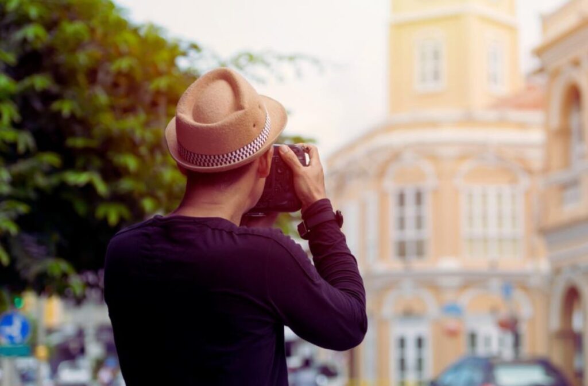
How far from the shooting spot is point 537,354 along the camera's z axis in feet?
130

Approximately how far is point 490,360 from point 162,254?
46.3 feet

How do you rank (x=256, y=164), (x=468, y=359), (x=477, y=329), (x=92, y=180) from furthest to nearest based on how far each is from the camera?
(x=477, y=329), (x=468, y=359), (x=92, y=180), (x=256, y=164)

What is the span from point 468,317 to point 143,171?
30.9 meters

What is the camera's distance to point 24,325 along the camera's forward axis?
16250 mm

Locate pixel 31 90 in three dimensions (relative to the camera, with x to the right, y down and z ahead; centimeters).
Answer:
(-241, -94, 1116)

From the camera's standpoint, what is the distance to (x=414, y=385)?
41250 millimetres

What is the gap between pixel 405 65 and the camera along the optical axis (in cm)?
4522

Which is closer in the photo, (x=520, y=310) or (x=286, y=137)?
(x=286, y=137)

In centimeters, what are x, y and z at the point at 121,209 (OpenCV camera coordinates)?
(-158, 15, 1109)

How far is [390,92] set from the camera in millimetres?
45344

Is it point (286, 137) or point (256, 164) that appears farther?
point (286, 137)

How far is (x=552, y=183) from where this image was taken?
26828mm

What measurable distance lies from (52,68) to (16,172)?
1.21 m

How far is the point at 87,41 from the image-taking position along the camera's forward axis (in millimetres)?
11484

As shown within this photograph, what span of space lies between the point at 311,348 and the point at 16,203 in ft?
130

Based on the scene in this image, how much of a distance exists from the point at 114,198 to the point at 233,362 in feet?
29.1

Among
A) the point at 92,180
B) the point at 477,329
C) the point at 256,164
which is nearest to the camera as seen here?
the point at 256,164

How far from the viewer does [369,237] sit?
44219 millimetres

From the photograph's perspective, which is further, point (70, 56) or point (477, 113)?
point (477, 113)

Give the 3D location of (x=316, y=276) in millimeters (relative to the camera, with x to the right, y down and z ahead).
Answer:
(50, 188, 2742)

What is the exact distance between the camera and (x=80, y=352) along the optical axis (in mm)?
74125

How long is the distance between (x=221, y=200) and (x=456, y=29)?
4240cm
